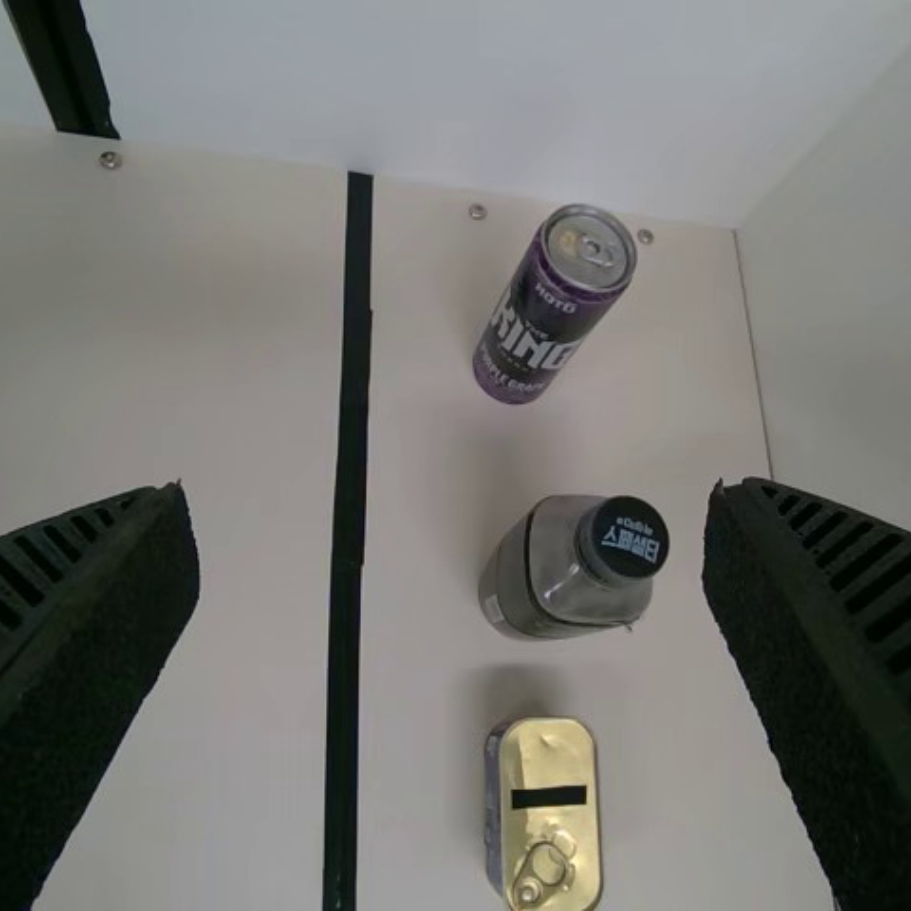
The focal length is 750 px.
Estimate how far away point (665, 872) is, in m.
0.448
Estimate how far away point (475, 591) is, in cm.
47.3
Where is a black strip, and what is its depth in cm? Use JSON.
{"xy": [50, 27], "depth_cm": 43.0}
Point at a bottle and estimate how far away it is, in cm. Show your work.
Position in the image: (568, 574)
Edges: (574, 496), (574, 634)
Apparent size = 634 − 496 = 138 px
Real size ≈ 7.0 cm
Depth = focal length × real size / apparent size = 750 × 7.0 / 138 = 38.0 cm
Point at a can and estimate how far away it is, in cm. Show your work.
Position in the image: (576, 266)
Edges: (514, 276), (587, 334)
Apparent size = √((587 − 514)² + (334 − 276)²) = 93 px
Real size ≈ 5.2 cm
Depth = focal length × real size / apparent size = 750 × 5.2 / 93 = 41.9 cm
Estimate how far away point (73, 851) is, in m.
0.374
